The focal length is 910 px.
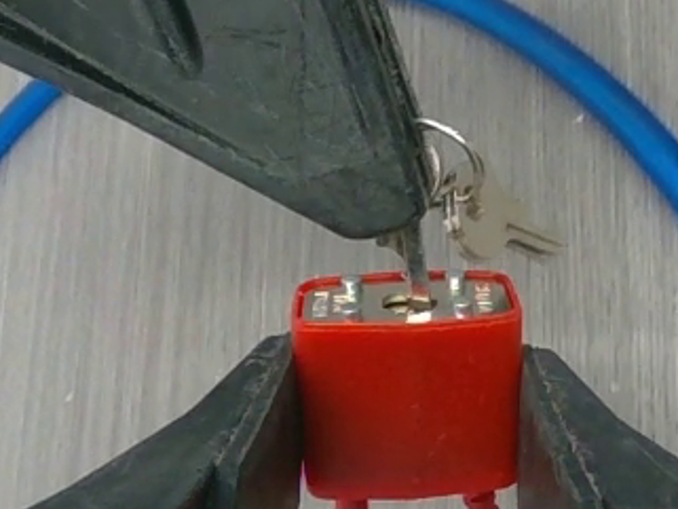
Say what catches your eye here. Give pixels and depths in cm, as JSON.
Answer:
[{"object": "red padlock", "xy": [408, 442], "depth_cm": 13.3}]

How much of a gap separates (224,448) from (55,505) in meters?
0.020

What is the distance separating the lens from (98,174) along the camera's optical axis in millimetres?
397

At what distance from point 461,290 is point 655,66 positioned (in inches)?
5.62

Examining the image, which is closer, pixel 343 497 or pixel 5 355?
pixel 343 497

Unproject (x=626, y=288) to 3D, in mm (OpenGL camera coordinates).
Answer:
(78, -9, -240)

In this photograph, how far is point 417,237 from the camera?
136 millimetres

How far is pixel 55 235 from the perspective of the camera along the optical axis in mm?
407

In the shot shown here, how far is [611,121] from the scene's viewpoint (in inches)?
9.63

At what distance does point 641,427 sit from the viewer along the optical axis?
0.758 ft

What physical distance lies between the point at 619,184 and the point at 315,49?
153 mm

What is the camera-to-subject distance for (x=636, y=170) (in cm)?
24.5

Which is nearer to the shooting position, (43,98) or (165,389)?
(165,389)

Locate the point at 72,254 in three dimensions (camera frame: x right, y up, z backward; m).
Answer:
(-0.111, 0.000, -0.398)

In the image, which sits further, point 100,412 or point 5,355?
point 5,355

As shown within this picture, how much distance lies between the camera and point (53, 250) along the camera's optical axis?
407 mm

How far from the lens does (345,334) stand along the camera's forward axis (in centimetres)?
12.8

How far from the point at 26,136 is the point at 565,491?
0.392 m
